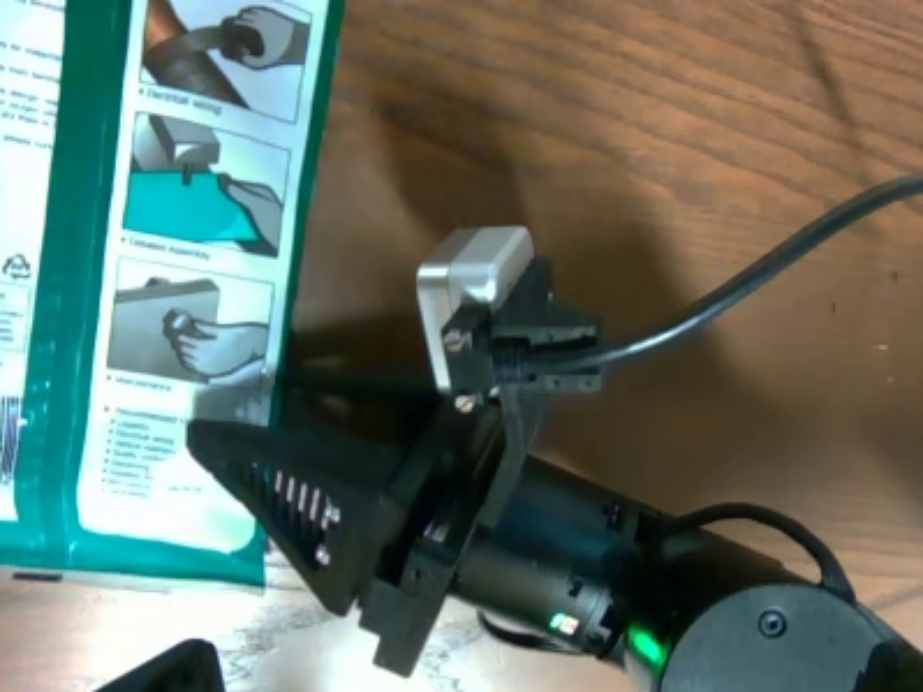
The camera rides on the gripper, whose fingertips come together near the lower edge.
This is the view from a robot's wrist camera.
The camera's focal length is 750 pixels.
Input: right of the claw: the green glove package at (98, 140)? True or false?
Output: false
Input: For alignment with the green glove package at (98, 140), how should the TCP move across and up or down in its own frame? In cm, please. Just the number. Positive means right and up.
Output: (-14.6, 4.6)
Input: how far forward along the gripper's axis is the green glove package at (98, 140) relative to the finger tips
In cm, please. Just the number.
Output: 19.5
